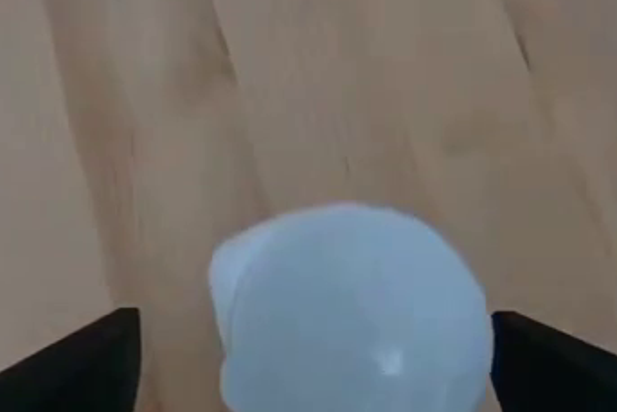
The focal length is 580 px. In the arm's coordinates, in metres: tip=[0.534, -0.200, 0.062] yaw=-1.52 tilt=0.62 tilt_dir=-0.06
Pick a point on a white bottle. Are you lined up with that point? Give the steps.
White bottle: pixel (351, 340)
Where the gripper would land if it went straight down: (327, 342)
Gap right in the picture ≈ -0.001 m
Gap up in the picture ≈ -0.002 m
Picture right, in the arm's axes = (cos(yaw), sin(yaw)) = (cos(-1.52), sin(-1.52)) = (0.051, -0.999)
Picture up, in the arm's axes = (-sin(yaw), cos(yaw)) = (0.999, 0.051)
Move = gap right * picture right + gap up * picture up = -0.001 * (0.051, -0.999) + (-0.002) * (0.999, 0.051) = (-0.002, 0.001) m
Goal = tip + move = (0.534, -0.200) + (-0.002, 0.001) = (0.532, -0.199) m
Distance to move = sqrt((-0.002)^2 + 0.001^2) = 0.002 m
Lined up (within 0.02 m)? 0.002 < 0.02, so yes
